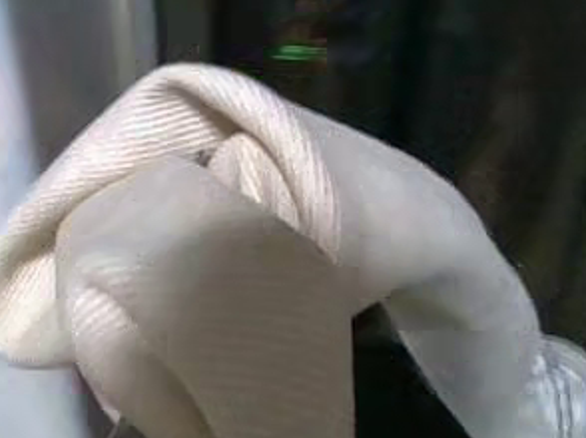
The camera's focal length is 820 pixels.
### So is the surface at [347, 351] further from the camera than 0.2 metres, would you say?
No

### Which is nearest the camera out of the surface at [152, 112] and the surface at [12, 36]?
The surface at [152, 112]

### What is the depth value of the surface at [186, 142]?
0.086 metres

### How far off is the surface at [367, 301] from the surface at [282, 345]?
0.023 metres

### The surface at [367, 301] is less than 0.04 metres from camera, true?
No

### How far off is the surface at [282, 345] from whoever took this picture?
0.062 metres

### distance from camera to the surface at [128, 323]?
0.062 metres

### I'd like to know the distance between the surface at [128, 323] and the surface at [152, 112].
0.031 metres

